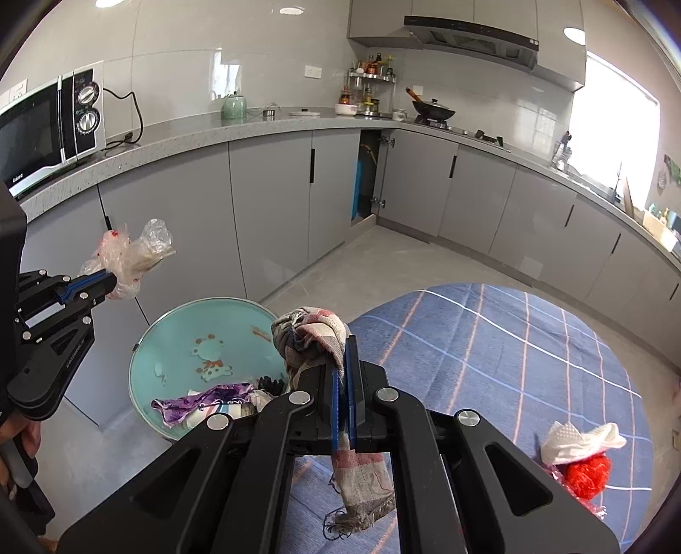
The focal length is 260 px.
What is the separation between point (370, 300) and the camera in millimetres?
1282

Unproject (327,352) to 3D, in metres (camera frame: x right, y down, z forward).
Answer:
(-0.004, 0.031, 0.110)

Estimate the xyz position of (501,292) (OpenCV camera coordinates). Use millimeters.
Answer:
(283, 23, 389)

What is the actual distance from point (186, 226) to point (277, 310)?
0.61m

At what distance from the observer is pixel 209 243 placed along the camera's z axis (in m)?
0.76

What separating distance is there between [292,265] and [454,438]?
1.19 metres

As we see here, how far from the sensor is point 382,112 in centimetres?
194.9

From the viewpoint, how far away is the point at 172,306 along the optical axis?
0.71 metres

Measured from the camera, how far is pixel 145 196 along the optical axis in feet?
1.65

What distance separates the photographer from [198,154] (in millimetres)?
585

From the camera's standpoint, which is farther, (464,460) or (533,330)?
(533,330)

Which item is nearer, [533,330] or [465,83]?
[533,330]

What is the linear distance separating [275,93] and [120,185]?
1254mm

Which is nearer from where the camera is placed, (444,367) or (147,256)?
(147,256)

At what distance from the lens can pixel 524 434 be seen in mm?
201

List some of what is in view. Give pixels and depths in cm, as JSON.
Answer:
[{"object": "teal trash bin", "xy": [170, 366], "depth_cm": 32.9}, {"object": "plaid rag", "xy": [315, 336], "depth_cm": 11.4}]

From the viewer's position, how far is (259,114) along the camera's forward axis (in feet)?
3.92

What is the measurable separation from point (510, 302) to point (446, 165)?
1.38 metres
